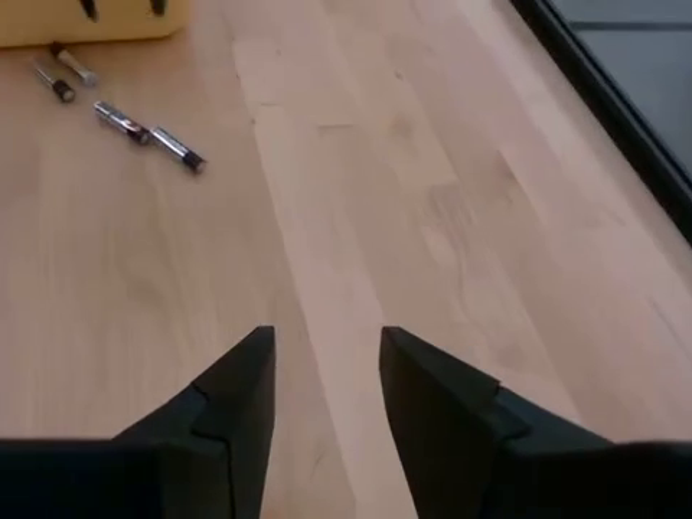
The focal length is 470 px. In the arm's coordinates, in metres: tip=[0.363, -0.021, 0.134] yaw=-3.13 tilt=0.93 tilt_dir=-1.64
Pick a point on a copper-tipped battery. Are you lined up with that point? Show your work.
Copper-tipped battery: pixel (113, 116)
Where the gripper would land, going straight down: (275, 456)
Error right in the picture: about -0.118 m
Error up in the picture: about 0.210 m
Picture right, in the arm's axes = (cos(yaw), sin(yaw)) = (cos(-3.13), sin(-3.13)) = (-1.000, -0.012)
Picture up, in the arm's axes = (-sin(yaw), cos(yaw)) = (0.012, -1.000)
Move = error right * picture right + error up * picture up = -0.118 * (-1.000, -0.012) + 0.210 * (0.012, -1.000) = (0.121, -0.209) m
New position = tip + move = (0.363, -0.021) + (0.121, -0.209) = (0.484, -0.230) m
Distance to move = sqrt(0.121^2 + (-0.209)^2) = 0.241 m
Lined up (within 0.02 m)? 0.241 >= 0.02, so no
